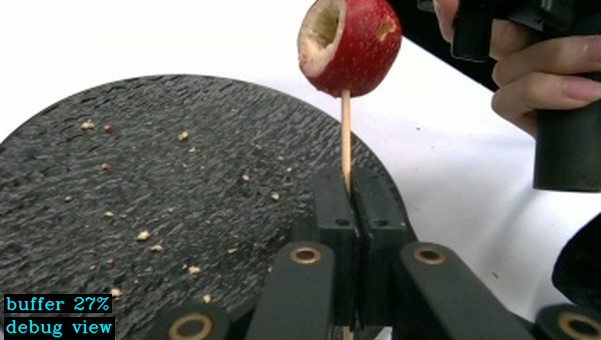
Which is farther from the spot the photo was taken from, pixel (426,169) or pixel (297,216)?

pixel (426,169)

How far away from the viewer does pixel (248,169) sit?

224 millimetres

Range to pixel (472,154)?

329 millimetres

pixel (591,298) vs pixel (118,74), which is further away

pixel (118,74)

